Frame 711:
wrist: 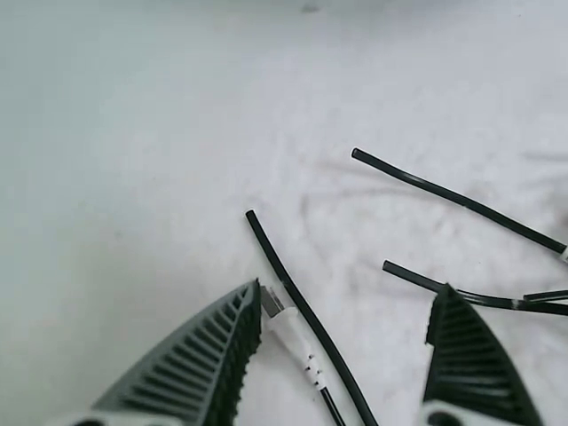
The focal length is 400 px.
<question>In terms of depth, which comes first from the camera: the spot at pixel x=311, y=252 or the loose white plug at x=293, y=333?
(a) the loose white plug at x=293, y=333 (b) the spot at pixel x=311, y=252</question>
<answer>(a) the loose white plug at x=293, y=333</answer>
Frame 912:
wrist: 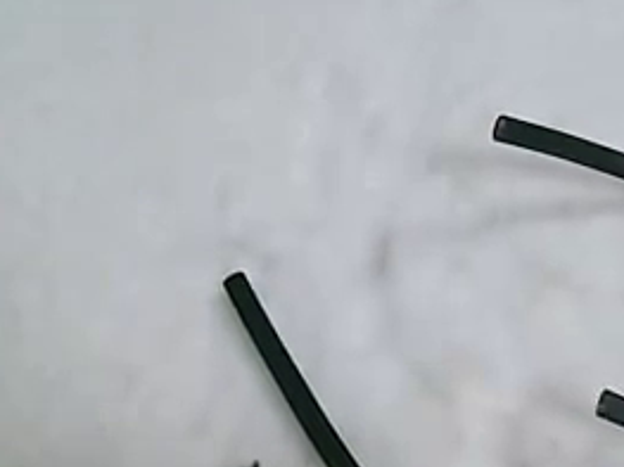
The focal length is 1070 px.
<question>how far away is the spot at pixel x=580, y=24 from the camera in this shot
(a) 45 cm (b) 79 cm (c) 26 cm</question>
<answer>(c) 26 cm</answer>
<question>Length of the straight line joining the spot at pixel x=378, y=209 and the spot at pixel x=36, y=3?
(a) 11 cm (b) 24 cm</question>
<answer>(a) 11 cm</answer>
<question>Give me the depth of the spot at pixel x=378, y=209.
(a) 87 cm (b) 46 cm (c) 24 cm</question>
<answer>(c) 24 cm</answer>
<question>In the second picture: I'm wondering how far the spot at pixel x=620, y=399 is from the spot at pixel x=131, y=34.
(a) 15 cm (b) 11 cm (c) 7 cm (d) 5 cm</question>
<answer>(a) 15 cm</answer>
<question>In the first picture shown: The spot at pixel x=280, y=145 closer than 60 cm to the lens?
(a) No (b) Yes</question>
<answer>(b) Yes</answer>
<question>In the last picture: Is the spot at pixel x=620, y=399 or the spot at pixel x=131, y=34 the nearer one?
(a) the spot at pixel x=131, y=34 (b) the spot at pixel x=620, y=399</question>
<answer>(b) the spot at pixel x=620, y=399</answer>
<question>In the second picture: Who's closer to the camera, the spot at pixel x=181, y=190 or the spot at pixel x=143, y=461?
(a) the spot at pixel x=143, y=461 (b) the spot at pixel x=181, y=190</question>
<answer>(a) the spot at pixel x=143, y=461</answer>
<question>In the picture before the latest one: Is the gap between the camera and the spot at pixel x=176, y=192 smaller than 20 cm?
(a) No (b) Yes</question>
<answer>(a) No</answer>
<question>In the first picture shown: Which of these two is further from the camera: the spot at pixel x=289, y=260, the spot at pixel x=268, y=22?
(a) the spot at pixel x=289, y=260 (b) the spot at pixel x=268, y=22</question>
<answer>(b) the spot at pixel x=268, y=22</answer>
